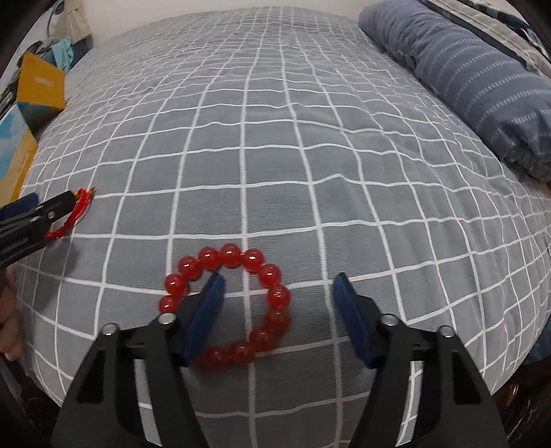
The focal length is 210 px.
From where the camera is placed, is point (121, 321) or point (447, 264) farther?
point (447, 264)

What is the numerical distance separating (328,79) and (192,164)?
248mm

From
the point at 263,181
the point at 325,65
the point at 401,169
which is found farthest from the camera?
the point at 325,65

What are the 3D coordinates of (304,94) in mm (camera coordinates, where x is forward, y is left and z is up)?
(222, -28, 157)

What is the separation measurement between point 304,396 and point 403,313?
0.08 meters

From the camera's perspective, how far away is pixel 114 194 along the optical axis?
5.27 inches

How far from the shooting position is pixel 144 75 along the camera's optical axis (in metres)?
0.27

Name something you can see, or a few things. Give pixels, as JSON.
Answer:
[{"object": "red bead bracelet", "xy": [231, 255]}]

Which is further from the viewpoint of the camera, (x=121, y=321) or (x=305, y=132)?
(x=305, y=132)

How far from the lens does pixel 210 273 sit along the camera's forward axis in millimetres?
119

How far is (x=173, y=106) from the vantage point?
7.65 inches

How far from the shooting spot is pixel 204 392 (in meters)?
0.08

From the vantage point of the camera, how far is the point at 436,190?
0.545 feet

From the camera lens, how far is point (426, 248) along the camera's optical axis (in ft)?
0.45

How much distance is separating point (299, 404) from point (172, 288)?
9.6 cm

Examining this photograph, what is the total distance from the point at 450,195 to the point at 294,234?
0.17 m

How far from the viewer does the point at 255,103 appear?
0.20 m

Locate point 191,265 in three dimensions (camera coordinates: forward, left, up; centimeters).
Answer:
(11.5, 5.3, -2.4)
